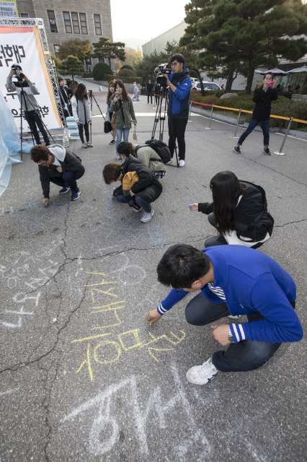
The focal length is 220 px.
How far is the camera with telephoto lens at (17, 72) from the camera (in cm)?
509.0
